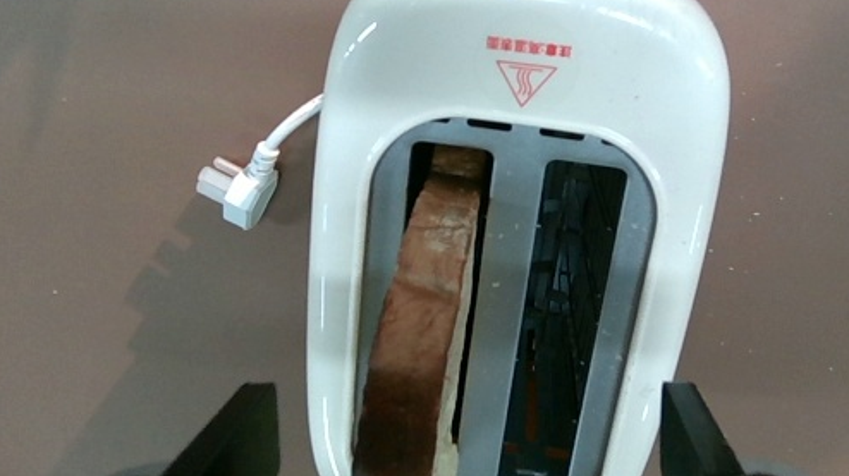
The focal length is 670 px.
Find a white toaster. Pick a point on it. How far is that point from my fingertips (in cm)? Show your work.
Where the fingertips would meet: pixel (470, 398), depth ≈ 16.4 cm
White toaster: pixel (526, 69), depth ≈ 19.1 cm
Forward = object depth - fingertip depth = 19.1 - 16.4 = 2.7 cm
Right of the fingertips ≈ 1.4 cm
Down from the fingertips ≈ -8.4 cm
Total distance = √(forward² + right² + down²) = √(2.7² + 1.4² + (-8.4)²) = 8.9 cm
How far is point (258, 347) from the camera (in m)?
0.41
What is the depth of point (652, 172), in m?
0.20
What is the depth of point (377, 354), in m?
0.15
